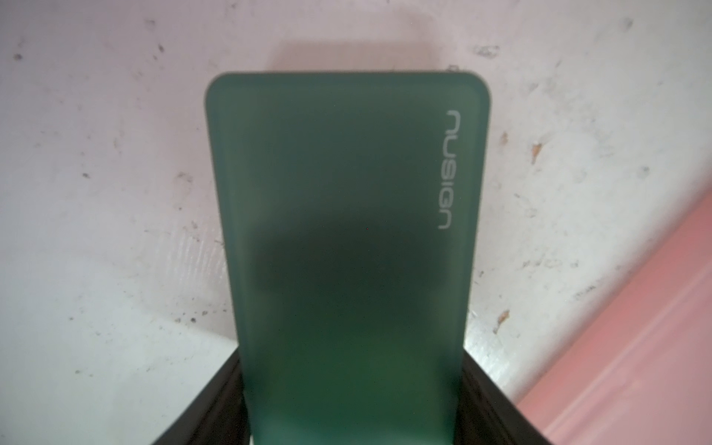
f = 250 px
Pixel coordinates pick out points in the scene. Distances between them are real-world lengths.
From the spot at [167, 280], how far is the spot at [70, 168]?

1.9 inches

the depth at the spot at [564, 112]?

3.2 inches

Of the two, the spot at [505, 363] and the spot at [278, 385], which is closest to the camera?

the spot at [278, 385]

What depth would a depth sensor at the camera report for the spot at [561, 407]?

4.4 inches

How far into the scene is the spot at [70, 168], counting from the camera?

3.4 inches

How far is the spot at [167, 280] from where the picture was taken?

3.9 inches

